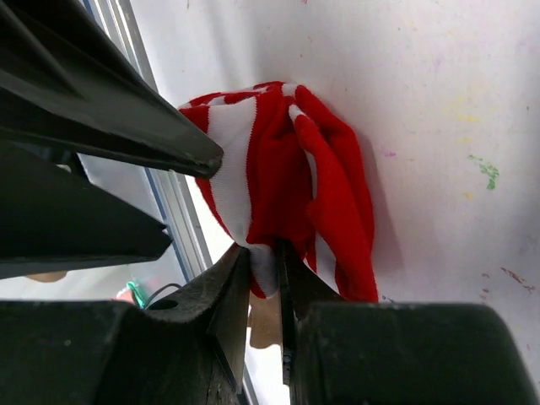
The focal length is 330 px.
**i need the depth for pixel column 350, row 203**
4.1 in

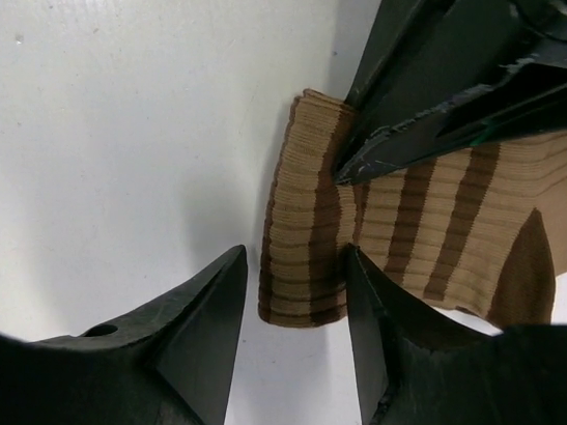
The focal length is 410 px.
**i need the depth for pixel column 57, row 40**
4.9 in

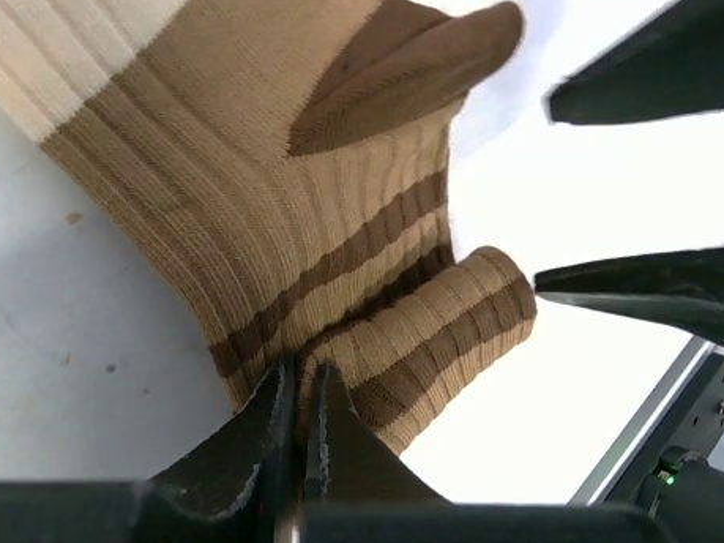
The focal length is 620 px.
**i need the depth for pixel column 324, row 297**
5.8 in

